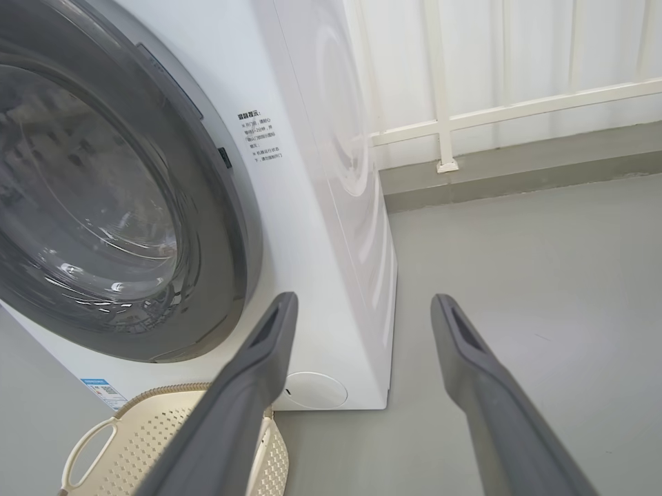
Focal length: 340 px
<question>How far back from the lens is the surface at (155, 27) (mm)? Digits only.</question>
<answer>278</answer>
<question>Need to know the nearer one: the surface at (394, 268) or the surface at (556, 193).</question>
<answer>surface at (394, 268)</answer>
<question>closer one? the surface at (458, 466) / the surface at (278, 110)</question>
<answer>surface at (278, 110)</answer>
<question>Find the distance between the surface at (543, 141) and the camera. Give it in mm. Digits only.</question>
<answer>1035</answer>
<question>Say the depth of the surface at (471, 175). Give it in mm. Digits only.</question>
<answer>979</answer>
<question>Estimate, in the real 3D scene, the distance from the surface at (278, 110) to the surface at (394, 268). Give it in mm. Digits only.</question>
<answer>504</answer>
